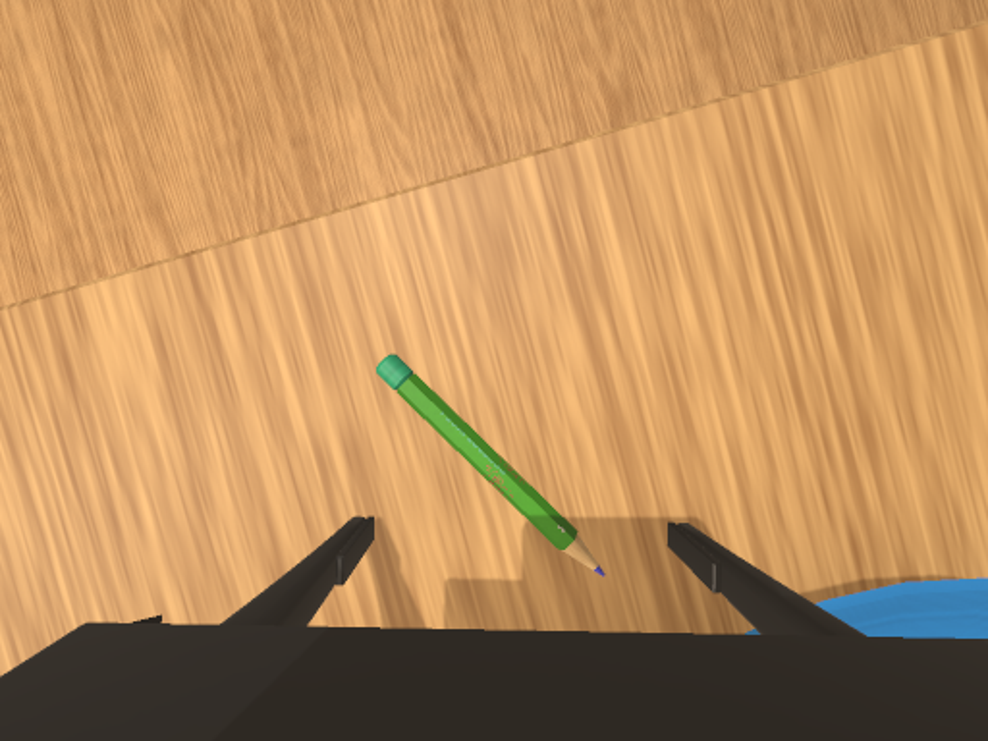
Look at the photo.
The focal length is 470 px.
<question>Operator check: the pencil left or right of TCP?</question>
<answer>Left</answer>
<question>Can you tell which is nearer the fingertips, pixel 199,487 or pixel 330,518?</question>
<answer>Pixel 330,518</answer>
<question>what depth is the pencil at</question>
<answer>About 13.7 centimeters</answer>
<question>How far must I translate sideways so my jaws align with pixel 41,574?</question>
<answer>15.3 centimeters left</answer>
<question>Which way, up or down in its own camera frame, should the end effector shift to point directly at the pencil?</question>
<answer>Up</answer>
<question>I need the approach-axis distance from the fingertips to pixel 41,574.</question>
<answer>About 1.1 centimeters</answer>
